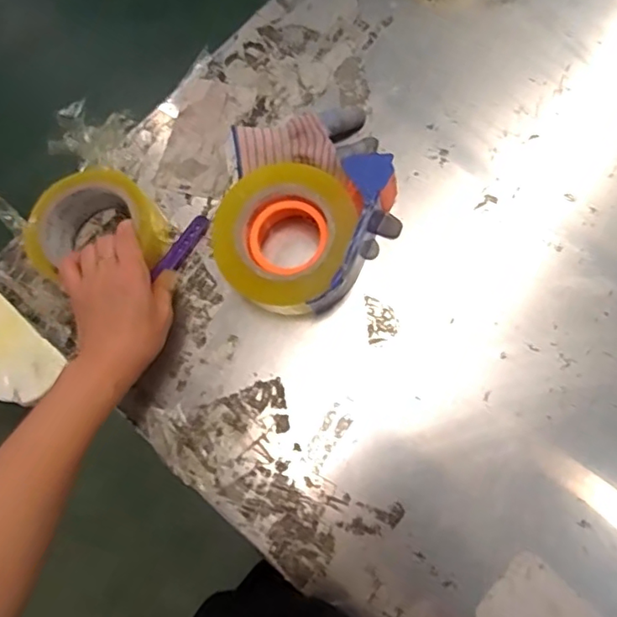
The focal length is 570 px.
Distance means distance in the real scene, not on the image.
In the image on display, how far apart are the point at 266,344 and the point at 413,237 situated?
17.2 cm

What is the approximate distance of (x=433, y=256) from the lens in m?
0.534

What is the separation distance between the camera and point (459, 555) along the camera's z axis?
0.479 m

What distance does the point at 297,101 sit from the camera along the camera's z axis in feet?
1.882

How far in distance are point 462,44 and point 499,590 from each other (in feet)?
1.692

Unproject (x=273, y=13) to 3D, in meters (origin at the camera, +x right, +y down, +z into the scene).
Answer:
(-0.038, -0.321, 0.592)

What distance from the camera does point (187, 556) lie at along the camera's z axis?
53.78 inches

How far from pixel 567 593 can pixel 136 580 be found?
1.116m

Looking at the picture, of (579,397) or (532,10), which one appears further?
(532,10)

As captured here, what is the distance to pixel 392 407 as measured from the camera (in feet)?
1.670

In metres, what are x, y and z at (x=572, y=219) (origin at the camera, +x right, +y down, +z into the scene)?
(0.251, -0.085, 0.516)

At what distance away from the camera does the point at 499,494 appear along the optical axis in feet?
1.598

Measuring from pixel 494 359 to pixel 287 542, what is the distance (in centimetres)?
23.6

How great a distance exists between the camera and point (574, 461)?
48.6cm

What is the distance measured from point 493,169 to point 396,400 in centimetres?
24.4

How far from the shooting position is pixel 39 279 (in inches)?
22.22

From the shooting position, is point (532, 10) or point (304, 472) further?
point (532, 10)

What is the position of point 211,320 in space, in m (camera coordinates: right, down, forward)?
(-0.089, 0.010, 0.540)

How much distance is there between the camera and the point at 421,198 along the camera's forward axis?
1.781ft

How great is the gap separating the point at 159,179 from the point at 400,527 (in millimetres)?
394

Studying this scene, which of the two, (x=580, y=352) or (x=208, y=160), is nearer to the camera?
(x=580, y=352)
